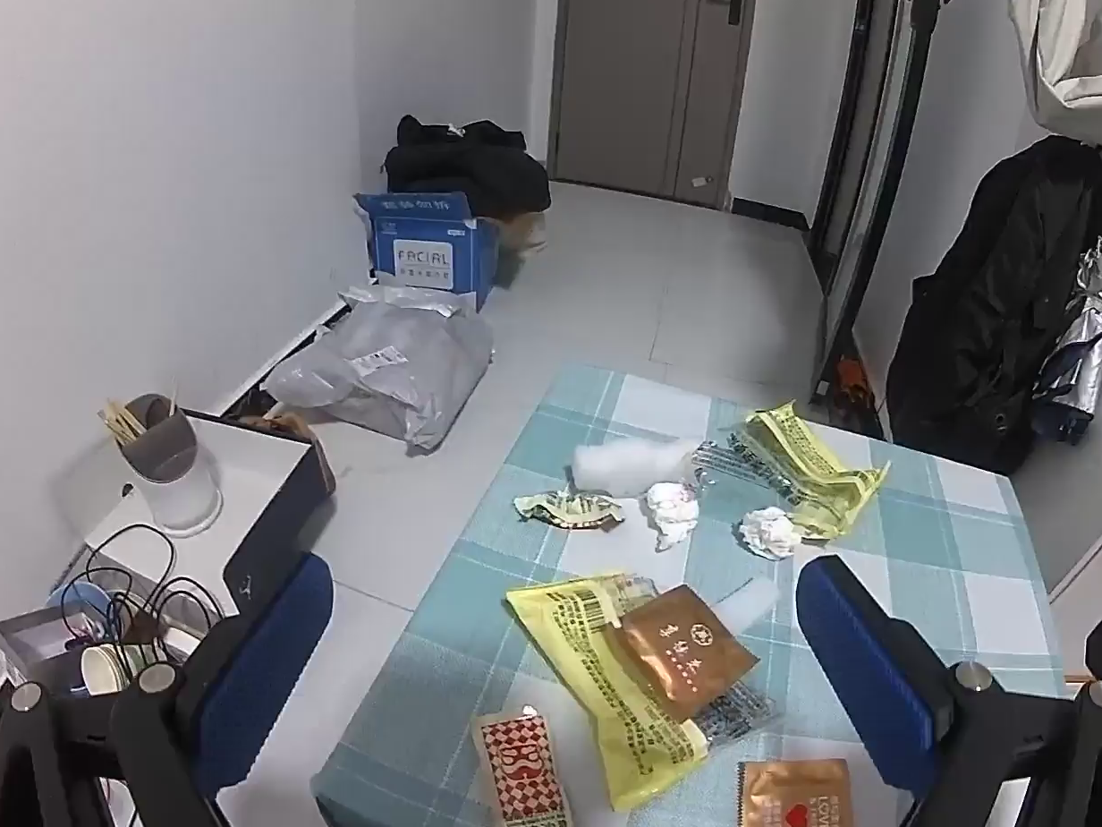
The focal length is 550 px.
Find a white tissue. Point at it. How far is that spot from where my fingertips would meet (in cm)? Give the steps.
Where the fingertips would meet: at (560, 549), depth ≈ 13.1 cm
White tissue: at (623, 468), depth ≈ 34.9 cm
Forward = object depth − fingertip depth = 34.9 − 13.1 = 21.8 cm
Right of the fingertips ≈ 4.0 cm
Down from the fingertips ≈ 0.5 cm
Total distance = √(forward² + right² + down²) = √(21.8² + 4.0² + 0.5²) = 22.2 cm
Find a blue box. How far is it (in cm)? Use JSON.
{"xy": [425, 238], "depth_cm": 127.4}
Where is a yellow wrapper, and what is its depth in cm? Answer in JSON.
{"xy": [648, 751], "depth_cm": 21.6}
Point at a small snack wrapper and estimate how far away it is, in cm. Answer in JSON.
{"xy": [797, 815], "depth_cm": 19.7}
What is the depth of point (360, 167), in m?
1.185
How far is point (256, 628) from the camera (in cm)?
7.5
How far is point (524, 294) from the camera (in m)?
1.517
